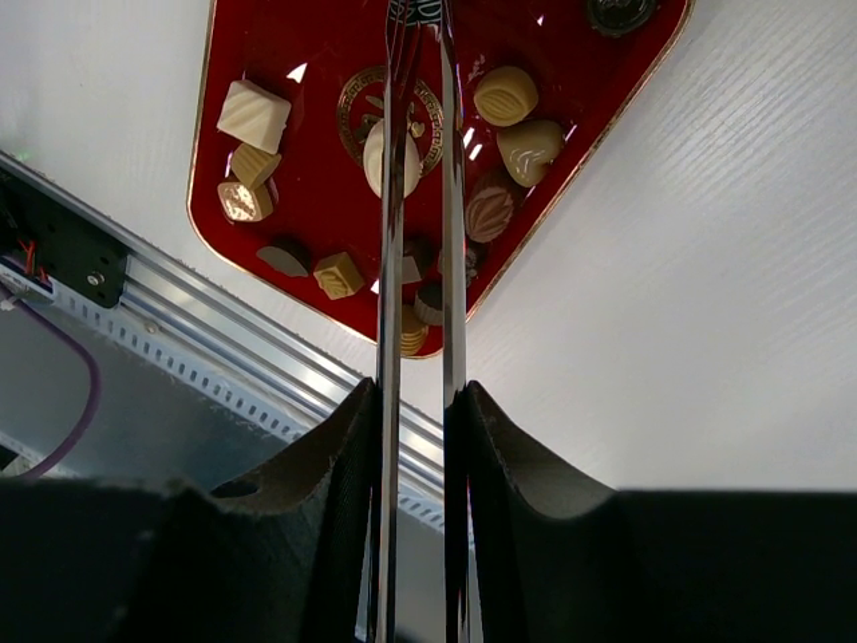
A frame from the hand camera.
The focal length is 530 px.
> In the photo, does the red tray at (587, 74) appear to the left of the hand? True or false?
false
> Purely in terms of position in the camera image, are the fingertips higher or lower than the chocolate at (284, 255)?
lower
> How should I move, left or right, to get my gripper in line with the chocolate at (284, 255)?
left
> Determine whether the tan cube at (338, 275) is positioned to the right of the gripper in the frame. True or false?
false
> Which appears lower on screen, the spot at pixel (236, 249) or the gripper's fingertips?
the gripper's fingertips
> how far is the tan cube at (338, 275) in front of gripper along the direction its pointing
0.127 metres
